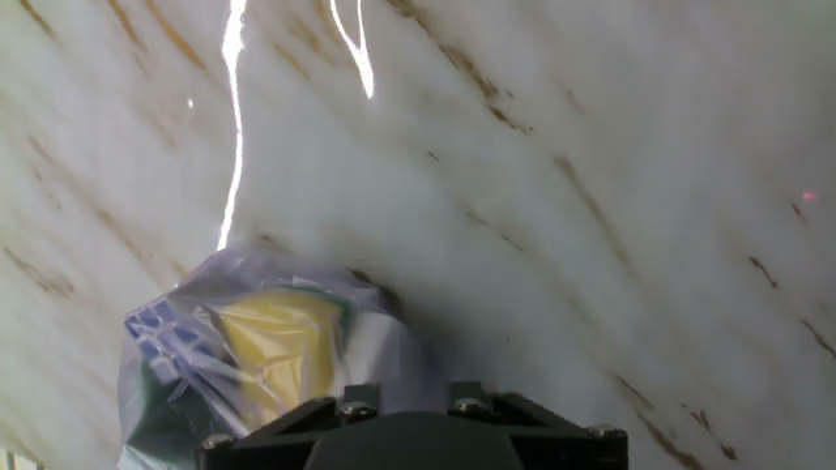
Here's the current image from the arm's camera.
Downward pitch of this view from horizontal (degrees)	62 deg
